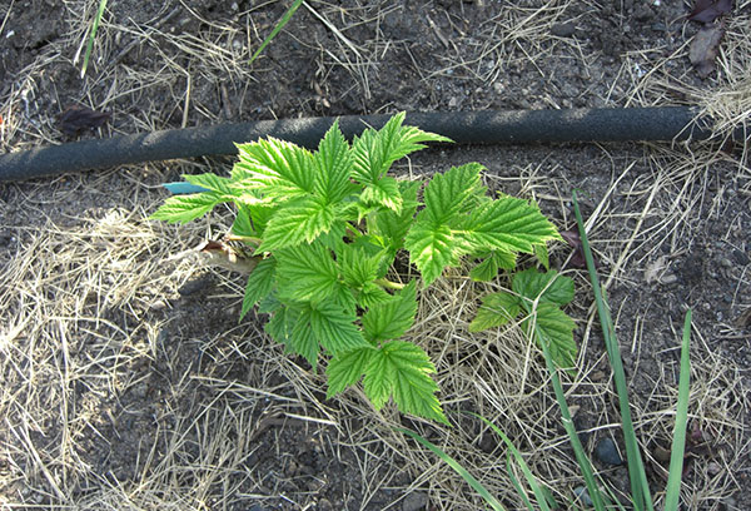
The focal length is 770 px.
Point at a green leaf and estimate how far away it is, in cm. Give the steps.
Position in the image: (506, 227)
Endpoints: (457, 227), (555, 227)
Span in pixels = 555 - 457 = 98 px
Physical span ≈ 6.0 cm
Distance from the camera = focal length · physical span / span in pixels = 770 · 6.0 / 98 = 47.1 cm
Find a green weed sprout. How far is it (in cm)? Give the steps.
Position in the image: (358, 248)
Endpoints: (167, 199), (542, 252)
Span in pixels = √((542 - 167)² + (252 - 199)²) = 379 px
Physical span ≈ 23.4 cm
Distance from the camera = focal length · physical span / span in pixels = 770 · 23.4 / 379 = 47.5 cm
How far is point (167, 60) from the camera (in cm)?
64.1
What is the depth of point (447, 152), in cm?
61.6
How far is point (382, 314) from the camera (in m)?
0.489
